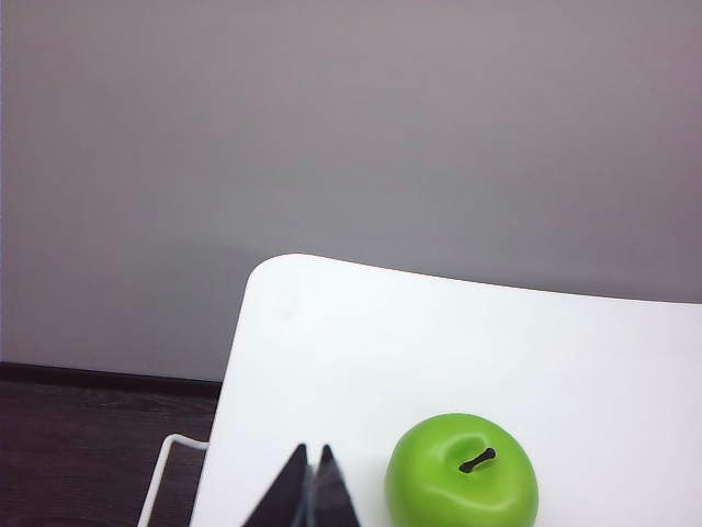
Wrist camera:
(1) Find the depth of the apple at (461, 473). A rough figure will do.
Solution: 25 centimetres
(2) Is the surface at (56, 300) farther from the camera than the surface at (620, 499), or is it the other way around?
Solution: The surface at (56, 300)
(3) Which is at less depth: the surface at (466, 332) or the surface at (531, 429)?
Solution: The surface at (531, 429)
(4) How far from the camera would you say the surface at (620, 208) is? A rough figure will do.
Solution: 84 centimetres
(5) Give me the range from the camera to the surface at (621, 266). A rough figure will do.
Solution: 91 centimetres
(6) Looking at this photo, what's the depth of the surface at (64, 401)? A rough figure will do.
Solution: 110 centimetres
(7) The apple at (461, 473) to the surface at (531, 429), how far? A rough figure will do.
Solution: 13 centimetres
